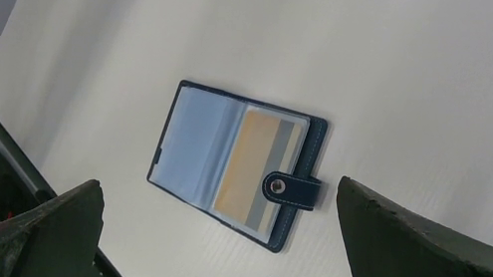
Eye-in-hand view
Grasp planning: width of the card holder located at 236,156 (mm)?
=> 101 mm wide.
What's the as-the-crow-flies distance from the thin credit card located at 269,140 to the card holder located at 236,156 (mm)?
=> The distance is about 32 mm.
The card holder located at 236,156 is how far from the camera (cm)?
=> The camera is 31.7 cm from the card holder located at 236,156.
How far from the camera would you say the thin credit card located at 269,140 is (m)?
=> It's about 0.301 m away.
